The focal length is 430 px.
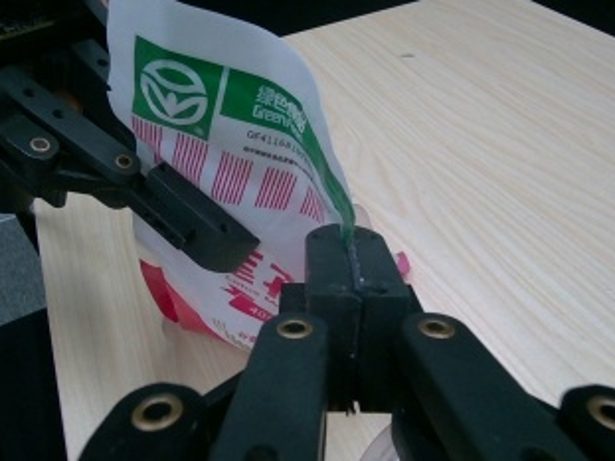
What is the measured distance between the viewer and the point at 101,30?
15.1cm

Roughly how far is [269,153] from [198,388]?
158mm

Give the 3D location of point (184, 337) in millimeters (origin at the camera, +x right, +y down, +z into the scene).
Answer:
(-71, 62, 248)

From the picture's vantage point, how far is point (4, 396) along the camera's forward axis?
30.6 cm

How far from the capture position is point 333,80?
42.5 centimetres

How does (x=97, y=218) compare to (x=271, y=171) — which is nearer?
(x=271, y=171)

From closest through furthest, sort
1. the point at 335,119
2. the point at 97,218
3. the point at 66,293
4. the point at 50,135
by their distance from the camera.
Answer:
1. the point at 50,135
2. the point at 66,293
3. the point at 97,218
4. the point at 335,119

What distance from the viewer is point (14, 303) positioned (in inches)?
39.18

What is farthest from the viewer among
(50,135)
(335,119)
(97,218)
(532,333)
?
(335,119)

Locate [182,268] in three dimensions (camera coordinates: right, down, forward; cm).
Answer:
(-4.7, 1.4, 16.2)

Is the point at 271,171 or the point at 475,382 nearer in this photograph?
the point at 475,382

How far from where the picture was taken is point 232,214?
0.136 metres

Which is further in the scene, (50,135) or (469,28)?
(469,28)

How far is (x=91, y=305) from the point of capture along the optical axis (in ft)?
0.866

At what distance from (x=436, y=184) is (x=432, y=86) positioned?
13.9 cm

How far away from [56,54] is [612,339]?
298 millimetres

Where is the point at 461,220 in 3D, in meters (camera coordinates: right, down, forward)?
(0.107, -0.007, 0.300)

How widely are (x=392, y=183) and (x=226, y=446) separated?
0.294 metres

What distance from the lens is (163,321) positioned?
25.5 cm

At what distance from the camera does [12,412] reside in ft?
0.987

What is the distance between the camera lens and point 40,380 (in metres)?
0.317

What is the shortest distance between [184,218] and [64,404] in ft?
0.528
